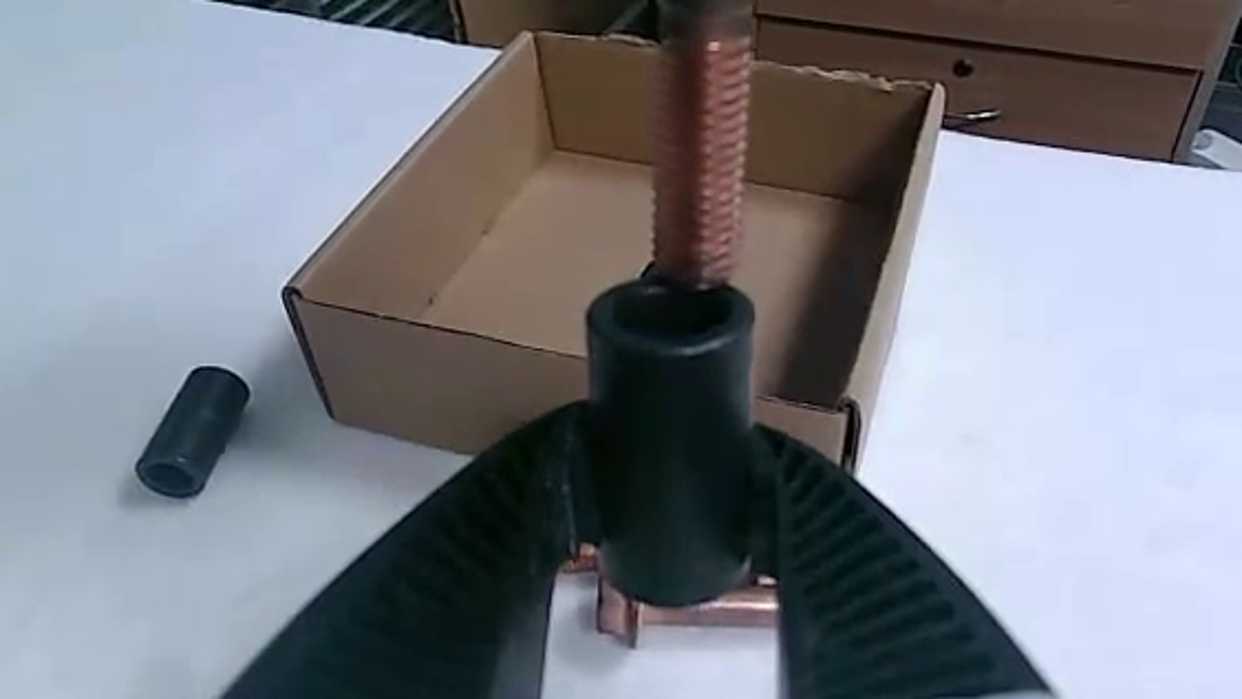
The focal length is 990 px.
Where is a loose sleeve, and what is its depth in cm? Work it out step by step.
Position in the image: (193, 426)
Endpoints: (158, 496), (230, 371)
Size in pixels = sqrt((230 - 158)^2 + (496 - 371)^2) = 144 px
Physical size: about 3.9 cm
Depth = focal length * physical size / size in pixels = 990 * 3.9 / 144 = 26.8 cm
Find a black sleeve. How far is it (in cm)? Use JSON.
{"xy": [673, 395], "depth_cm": 11.6}
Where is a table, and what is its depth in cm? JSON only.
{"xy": [1146, 426], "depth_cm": 29.8}
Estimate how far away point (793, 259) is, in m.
0.363
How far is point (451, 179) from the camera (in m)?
0.340
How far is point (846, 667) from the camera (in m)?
0.089
